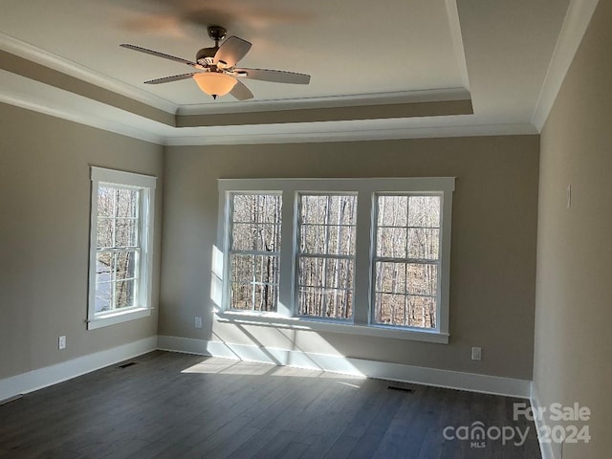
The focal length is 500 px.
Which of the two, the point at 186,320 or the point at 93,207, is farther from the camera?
the point at 186,320

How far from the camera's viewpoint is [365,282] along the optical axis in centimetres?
525

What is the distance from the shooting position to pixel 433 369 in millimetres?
4988

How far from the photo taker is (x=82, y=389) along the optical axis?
15.1 feet

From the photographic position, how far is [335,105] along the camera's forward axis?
15.7 feet

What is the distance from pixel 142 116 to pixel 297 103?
1511 millimetres

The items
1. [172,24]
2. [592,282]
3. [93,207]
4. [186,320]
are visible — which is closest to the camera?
[592,282]

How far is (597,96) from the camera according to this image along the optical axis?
6.57 ft

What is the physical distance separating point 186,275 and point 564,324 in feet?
14.2

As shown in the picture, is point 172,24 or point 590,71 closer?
point 590,71

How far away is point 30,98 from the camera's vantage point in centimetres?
424

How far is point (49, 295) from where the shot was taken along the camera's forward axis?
4609 millimetres

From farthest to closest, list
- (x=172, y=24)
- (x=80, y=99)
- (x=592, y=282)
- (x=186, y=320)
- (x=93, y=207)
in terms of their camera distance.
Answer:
1. (x=186, y=320)
2. (x=93, y=207)
3. (x=80, y=99)
4. (x=172, y=24)
5. (x=592, y=282)

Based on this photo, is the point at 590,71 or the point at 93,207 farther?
the point at 93,207

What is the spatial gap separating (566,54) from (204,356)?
4749mm

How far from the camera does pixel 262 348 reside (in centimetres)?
568

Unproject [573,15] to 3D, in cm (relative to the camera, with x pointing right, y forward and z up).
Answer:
(122, 231, 98)

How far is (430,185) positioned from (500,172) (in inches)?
25.7

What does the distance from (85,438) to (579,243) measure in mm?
3410

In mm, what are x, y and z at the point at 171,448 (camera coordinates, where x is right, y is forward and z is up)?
(-925, 3475, -1504)

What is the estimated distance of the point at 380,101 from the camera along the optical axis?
4.61 m

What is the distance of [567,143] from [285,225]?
3.24m

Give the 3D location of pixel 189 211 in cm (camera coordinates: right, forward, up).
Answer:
(-138, 600, 21)
